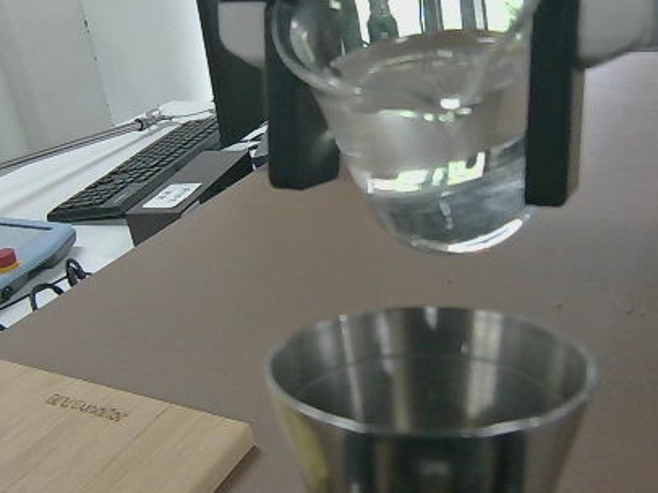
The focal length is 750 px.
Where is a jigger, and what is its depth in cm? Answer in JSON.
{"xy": [428, 419], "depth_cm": 26.5}
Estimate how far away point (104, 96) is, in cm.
235.1
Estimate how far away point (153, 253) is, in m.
0.762
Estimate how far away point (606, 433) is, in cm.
44.7
